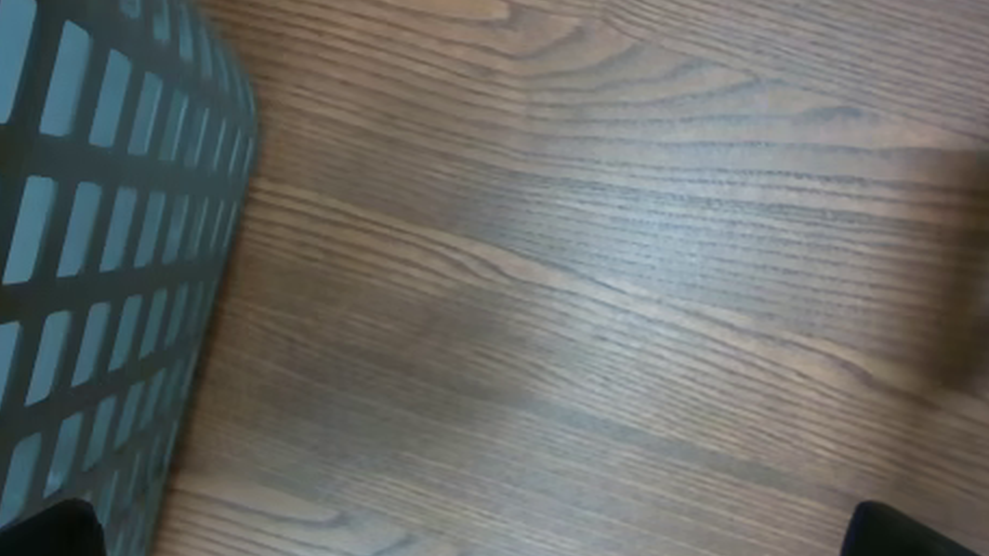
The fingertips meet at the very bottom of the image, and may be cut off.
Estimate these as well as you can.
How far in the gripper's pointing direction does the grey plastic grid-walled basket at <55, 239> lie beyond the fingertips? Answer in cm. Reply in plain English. In the gripper's forward direction, the gap from the tips to the grey plastic grid-walled basket at <55, 239> measures 9.4cm.
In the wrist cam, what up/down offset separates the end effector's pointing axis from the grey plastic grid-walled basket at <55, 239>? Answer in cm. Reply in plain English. Looking through the wrist camera, the vertical separation between the gripper's forward line and the grey plastic grid-walled basket at <55, 239> is 0.6cm up.
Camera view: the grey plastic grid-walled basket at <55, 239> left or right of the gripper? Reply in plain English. In the photo, the grey plastic grid-walled basket at <55, 239> is found to the left of the gripper.
